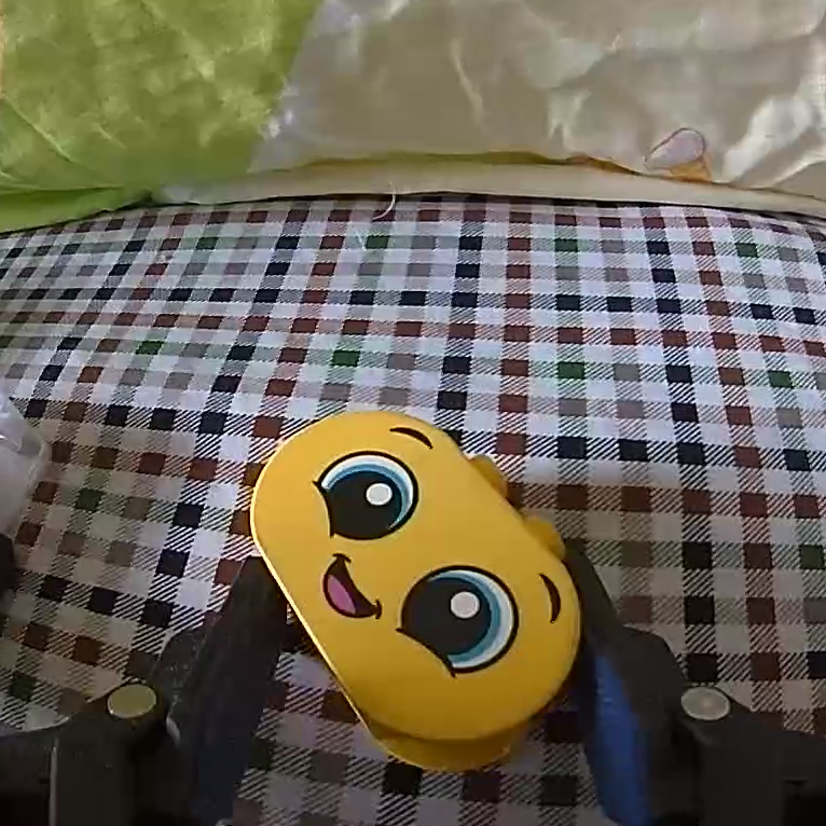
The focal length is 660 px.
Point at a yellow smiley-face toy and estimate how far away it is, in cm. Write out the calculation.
Pixel: (432, 596)
Edge pixels: (317, 647), (526, 517)
Apparent span = sqrt((526 - 317)**2 + (647 - 517)**2) = 246 px
Real span ~ 3.8 cm
Distance from the camera = focal length * real span / apparent span = 660 * 3.8 / 246 = 10.2 cm
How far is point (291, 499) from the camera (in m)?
0.11
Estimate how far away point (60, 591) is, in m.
0.13
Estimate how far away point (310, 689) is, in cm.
11.4
